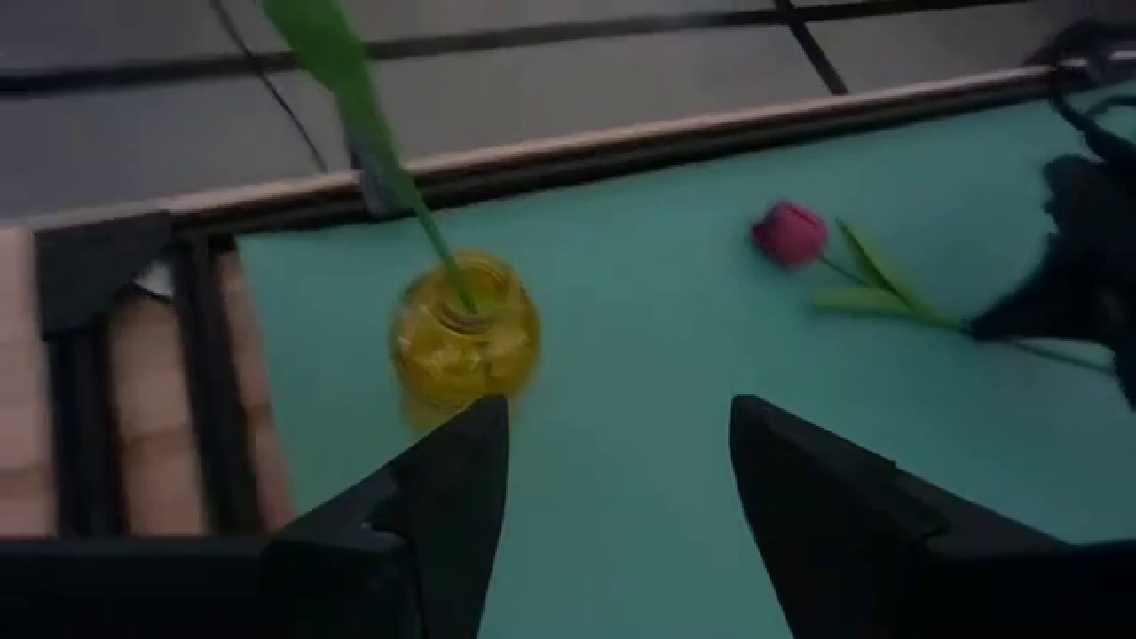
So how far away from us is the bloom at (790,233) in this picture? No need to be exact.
38 cm
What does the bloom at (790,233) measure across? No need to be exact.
4 cm
